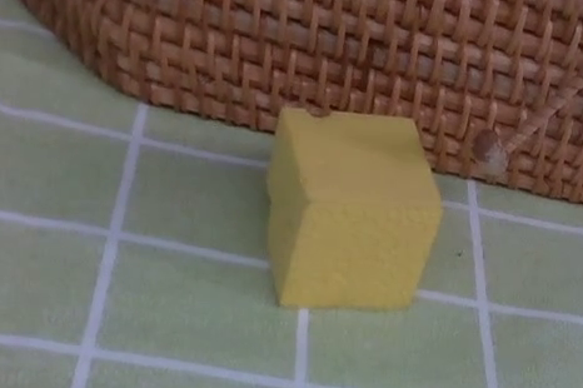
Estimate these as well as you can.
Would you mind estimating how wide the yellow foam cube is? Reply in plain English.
About 43 mm, judging by the image.

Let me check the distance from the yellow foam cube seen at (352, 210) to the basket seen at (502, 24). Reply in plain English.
Around 72 mm.

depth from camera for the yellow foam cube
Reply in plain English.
Approximately 256 mm.

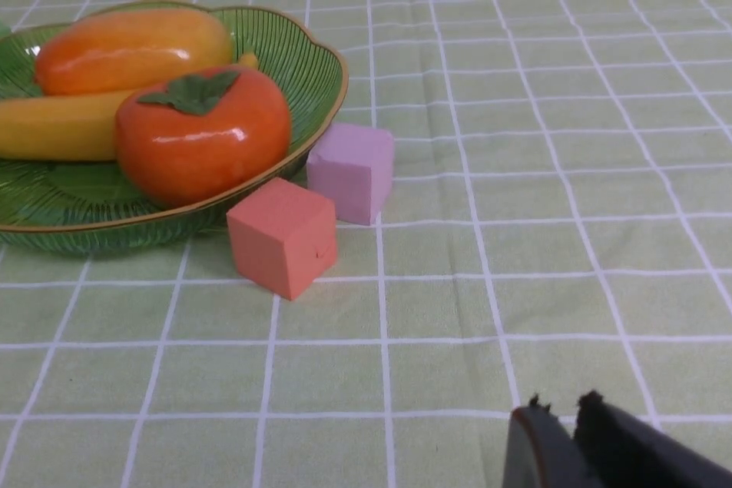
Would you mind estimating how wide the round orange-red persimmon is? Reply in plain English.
About 85 mm, judging by the image.

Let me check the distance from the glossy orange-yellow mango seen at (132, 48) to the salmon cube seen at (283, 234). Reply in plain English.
Around 162 mm.

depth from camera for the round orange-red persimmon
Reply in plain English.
Approximately 316 mm.

